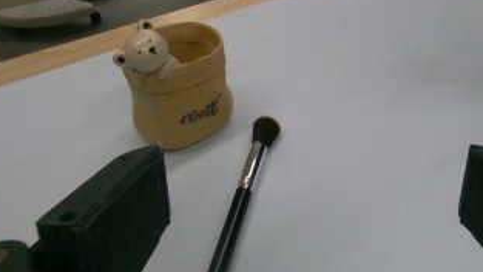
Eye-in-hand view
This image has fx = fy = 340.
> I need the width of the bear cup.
I'd put it at 7.4 cm.
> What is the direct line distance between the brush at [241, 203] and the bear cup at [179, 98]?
It's about 9.0 cm.
